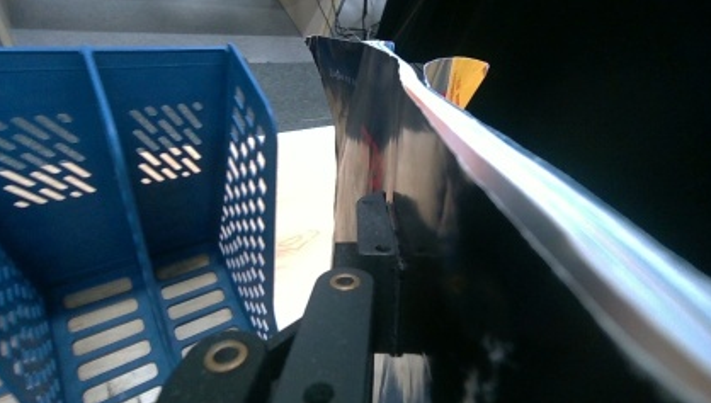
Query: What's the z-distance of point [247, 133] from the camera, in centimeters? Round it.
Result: Around 26 centimeters
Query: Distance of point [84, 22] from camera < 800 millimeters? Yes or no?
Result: No
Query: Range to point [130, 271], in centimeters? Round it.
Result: Around 40 centimeters
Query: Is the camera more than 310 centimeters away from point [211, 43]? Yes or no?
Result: No
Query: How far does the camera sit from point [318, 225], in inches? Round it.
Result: Around 21 inches
